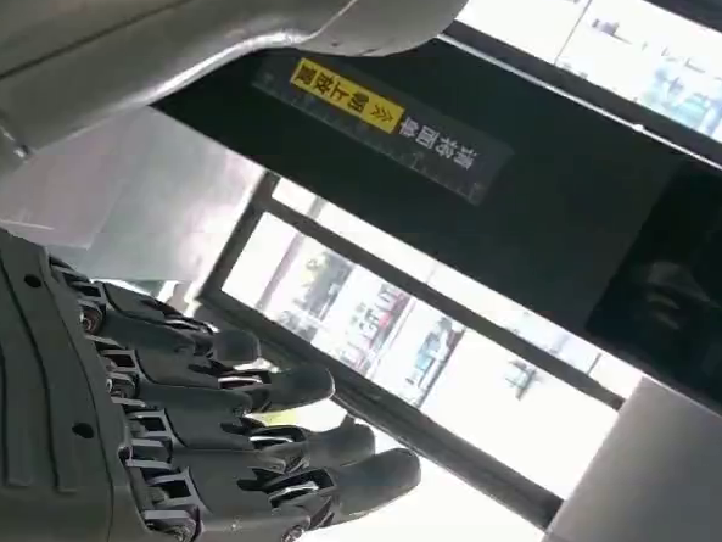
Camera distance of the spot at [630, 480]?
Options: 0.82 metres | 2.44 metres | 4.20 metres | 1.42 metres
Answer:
2.44 metres
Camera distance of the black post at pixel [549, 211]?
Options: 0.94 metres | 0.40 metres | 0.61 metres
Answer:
0.40 metres
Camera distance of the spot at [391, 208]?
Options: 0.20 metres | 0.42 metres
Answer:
0.42 metres
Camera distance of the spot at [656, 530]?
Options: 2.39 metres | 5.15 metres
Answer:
2.39 metres
